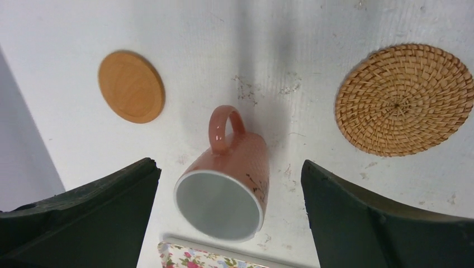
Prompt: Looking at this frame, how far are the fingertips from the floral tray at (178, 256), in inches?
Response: 14.6

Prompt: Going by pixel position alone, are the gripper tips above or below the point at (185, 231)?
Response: above

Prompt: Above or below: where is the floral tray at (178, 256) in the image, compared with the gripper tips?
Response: below

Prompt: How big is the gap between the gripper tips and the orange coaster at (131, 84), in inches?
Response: 7.9

